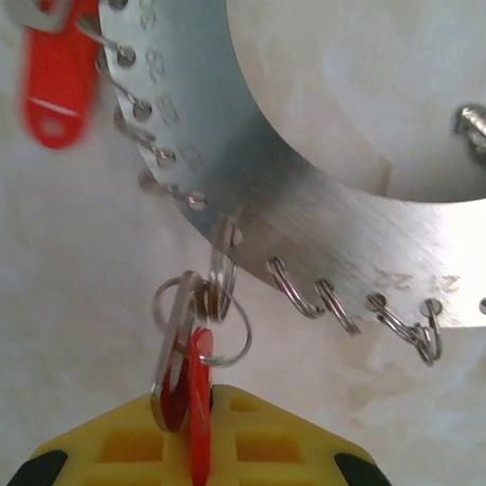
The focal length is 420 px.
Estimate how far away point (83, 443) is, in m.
0.066
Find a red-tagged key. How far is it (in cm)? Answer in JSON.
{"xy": [195, 348], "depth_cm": 6.5}
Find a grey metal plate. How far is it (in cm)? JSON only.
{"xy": [459, 254], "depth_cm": 9.4}
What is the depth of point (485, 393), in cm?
12.4
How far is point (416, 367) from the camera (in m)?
0.126
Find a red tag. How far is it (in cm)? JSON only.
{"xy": [59, 76], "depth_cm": 11.3}
